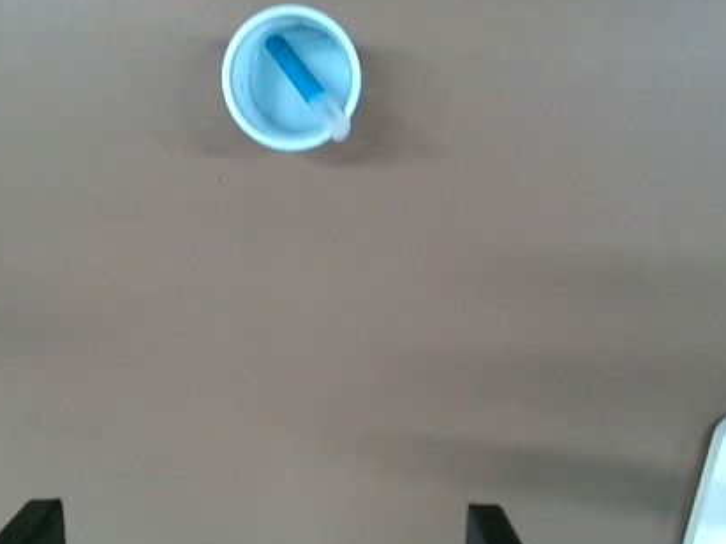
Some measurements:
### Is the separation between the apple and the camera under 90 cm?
Not found.

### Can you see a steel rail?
Nope.

